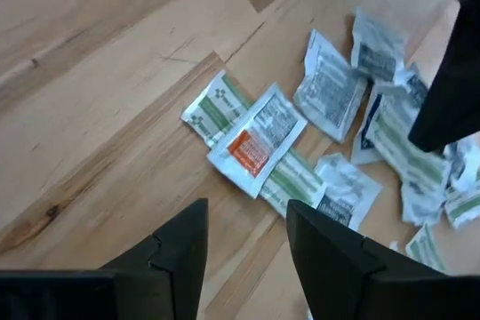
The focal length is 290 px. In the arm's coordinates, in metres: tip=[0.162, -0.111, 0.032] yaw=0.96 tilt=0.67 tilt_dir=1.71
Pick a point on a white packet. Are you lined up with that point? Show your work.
White packet: pixel (328, 97)
Where the gripper would land if it went straight down: (206, 207)
Gap right in the image: about 0.080 m
Gap up in the image: about 0.065 m
Image right, in the arm's axes = (cos(yaw), sin(yaw)) = (cos(0.96), sin(0.96)) = (0.574, 0.819)
Image up, in the arm's axes = (-sin(yaw), cos(yaw)) = (-0.819, 0.574)
Move = gap right * image right + gap up * image up = 0.080 * (0.574, 0.819) + 0.065 * (-0.819, 0.574) = (-0.007, 0.103) m
Goal = tip + move = (0.162, -0.111) + (-0.007, 0.103) = (0.155, -0.008) m
Distance to move = sqrt((-0.007)^2 + 0.103^2) = 0.103 m
Lined up (within 0.02 m)? 0.103 >= 0.02, so no
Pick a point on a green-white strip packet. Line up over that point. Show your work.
Green-white strip packet: pixel (292, 182)
Where the gripper would land if it went straight down: (206, 207)
Gap right in the image: about 0.050 m
Gap up in the image: about 0.012 m
Image right, in the arm's axes = (cos(yaw), sin(yaw)) = (cos(0.96), sin(0.96)) = (0.574, 0.819)
Image up, in the arm's axes = (-sin(yaw), cos(yaw)) = (-0.819, 0.574)
Move = gap right * image right + gap up * image up = 0.050 * (0.574, 0.819) + 0.012 * (-0.819, 0.574) = (0.019, 0.048) m
Goal = tip + move = (0.162, -0.111) + (0.019, 0.048) = (0.181, -0.063) m
Distance to move = sqrt(0.019^2 + 0.048^2) = 0.052 m
Already lined up (within 0.02 m)? 0.052 >= 0.02, so no
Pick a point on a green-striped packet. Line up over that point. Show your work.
Green-striped packet: pixel (420, 248)
Where the gripper would land if it went straight down: (206, 207)
Gap right in the image: about 0.161 m
Gap up in the image: about -0.035 m
Image right, in the arm's axes = (cos(yaw), sin(yaw)) = (cos(0.96), sin(0.96)) = (0.574, 0.819)
Image up, in the arm's axes = (-sin(yaw), cos(yaw)) = (-0.819, 0.574)
Move = gap right * image right + gap up * image up = 0.161 * (0.574, 0.819) + (-0.035) * (-0.819, 0.574) = (0.121, 0.112) m
Goal = tip + move = (0.162, -0.111) + (0.121, 0.112) = (0.283, 0.001) m
Distance to move = sqrt(0.121^2 + 0.112^2) = 0.165 m
Already lined up (within 0.02 m)? 0.165 >= 0.02, so no
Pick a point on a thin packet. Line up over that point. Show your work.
Thin packet: pixel (377, 53)
Where the gripper would land if it went straight down: (206, 207)
Gap right in the image: about 0.129 m
Gap up in the image: about 0.102 m
Image right, in the arm's axes = (cos(yaw), sin(yaw)) = (cos(0.96), sin(0.96)) = (0.574, 0.819)
Image up, in the arm's axes = (-sin(yaw), cos(yaw)) = (-0.819, 0.574)
Move = gap right * image right + gap up * image up = 0.129 * (0.574, 0.819) + 0.102 * (-0.819, 0.574) = (-0.009, 0.164) m
Goal = tip + move = (0.162, -0.111) + (-0.009, 0.164) = (0.153, 0.053) m
Distance to move = sqrt((-0.009)^2 + 0.164^2) = 0.164 m
Already lined up (within 0.02 m)? 0.164 >= 0.02, so no
